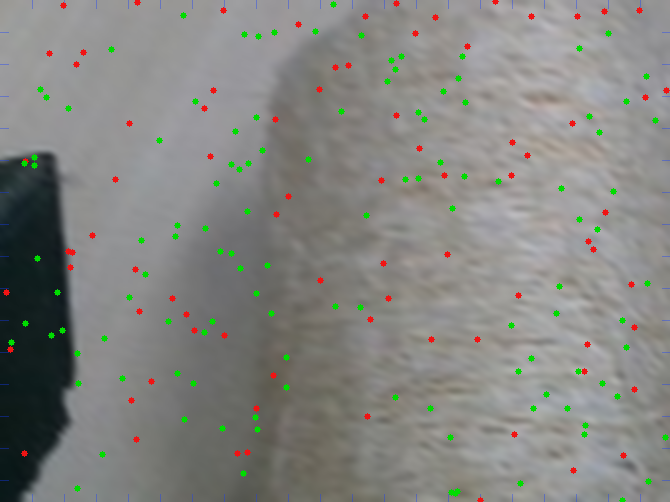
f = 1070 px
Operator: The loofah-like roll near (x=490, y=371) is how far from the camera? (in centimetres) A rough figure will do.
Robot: 9 centimeters
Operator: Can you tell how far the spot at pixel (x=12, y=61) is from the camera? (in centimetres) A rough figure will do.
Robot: 17 centimeters
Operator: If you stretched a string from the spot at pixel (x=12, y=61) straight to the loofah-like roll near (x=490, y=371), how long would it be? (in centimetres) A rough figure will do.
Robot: 11 centimeters
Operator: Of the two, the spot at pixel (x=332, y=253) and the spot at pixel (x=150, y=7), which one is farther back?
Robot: The spot at pixel (x=150, y=7)
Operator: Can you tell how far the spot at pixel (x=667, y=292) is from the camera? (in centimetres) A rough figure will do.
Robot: 10 centimeters
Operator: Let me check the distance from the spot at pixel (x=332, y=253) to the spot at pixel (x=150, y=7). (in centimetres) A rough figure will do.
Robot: 8 centimeters
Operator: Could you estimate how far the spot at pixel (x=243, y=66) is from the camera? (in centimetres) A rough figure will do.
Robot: 16 centimeters
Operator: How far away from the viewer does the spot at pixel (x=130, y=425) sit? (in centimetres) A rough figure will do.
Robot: 14 centimeters
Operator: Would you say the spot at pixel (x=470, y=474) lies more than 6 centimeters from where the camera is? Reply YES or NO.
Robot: YES
